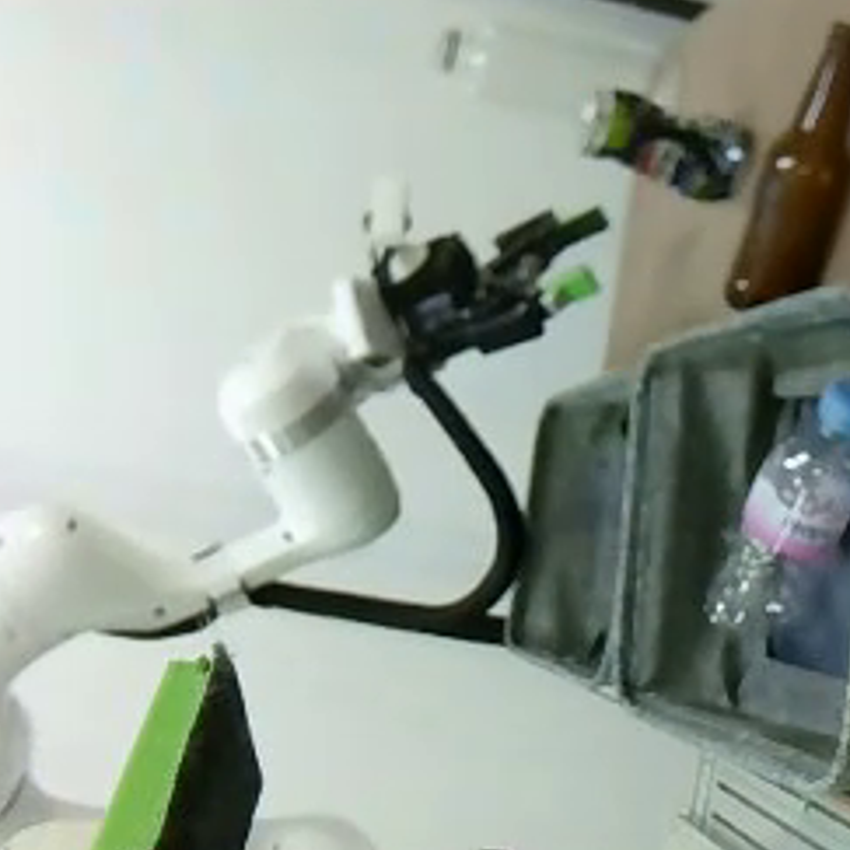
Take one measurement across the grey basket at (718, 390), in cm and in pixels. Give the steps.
Physical span ≈ 23.1 cm
Edges: (748, 765), (796, 299)
Span in the image = sqrt((796 - 748)^2 + (765 - 299)^2) = 468 px
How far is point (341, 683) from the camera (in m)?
1.466
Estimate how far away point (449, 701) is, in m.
1.489
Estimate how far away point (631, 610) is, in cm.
74.6
